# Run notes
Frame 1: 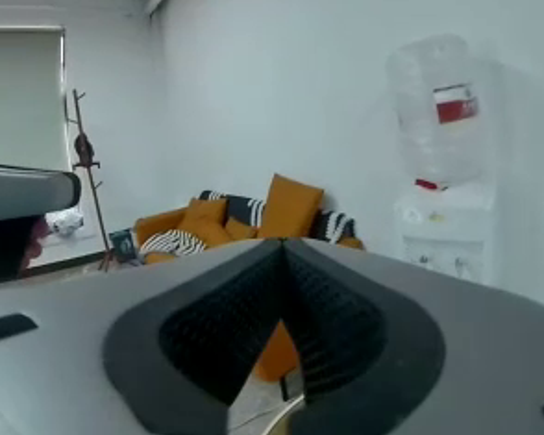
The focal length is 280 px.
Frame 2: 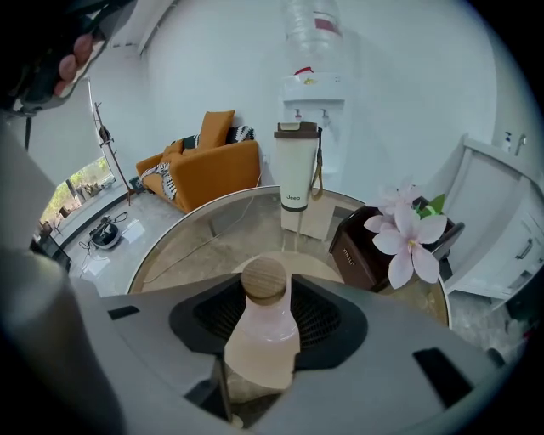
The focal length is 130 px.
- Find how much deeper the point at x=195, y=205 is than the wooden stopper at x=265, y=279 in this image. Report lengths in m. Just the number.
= 0.583
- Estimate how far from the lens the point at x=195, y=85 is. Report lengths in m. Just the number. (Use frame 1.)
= 2.200
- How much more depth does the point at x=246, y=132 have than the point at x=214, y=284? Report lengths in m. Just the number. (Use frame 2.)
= 0.815
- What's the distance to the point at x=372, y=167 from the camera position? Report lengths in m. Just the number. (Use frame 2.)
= 0.628
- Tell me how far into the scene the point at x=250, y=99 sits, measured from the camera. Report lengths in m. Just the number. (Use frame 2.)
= 0.746
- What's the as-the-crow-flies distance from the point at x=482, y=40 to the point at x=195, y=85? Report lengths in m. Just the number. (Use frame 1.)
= 2.170
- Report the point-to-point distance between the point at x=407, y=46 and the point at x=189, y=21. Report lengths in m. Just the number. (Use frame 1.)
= 2.174
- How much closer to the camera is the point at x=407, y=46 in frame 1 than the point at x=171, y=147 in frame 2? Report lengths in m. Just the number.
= 0.643
